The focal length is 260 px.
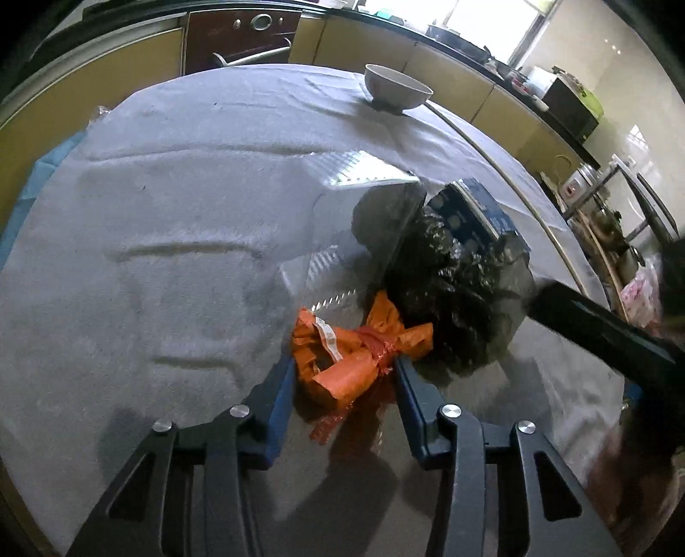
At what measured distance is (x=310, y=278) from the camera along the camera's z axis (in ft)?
0.508

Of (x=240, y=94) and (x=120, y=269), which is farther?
(x=240, y=94)

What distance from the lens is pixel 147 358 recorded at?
105mm

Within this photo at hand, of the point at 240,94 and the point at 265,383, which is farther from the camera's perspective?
the point at 240,94

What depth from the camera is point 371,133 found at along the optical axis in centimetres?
26.8

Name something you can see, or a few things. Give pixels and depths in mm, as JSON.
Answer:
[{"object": "orange netting", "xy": [351, 349], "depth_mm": 120}]

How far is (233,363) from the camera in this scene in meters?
0.120

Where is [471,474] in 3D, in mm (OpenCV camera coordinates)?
(32, 45, 49)

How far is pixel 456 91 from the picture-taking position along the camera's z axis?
35.29 inches

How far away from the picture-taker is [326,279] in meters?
0.158

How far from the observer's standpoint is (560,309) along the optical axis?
0.416 feet

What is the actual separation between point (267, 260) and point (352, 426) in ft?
0.344

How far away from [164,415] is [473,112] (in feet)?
4.919

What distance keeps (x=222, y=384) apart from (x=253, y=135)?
0.220 m

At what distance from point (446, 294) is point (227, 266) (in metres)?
0.123

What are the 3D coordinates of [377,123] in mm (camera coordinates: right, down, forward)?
(46, -223, 290)

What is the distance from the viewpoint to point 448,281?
132 mm

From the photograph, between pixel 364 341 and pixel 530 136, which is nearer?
pixel 364 341
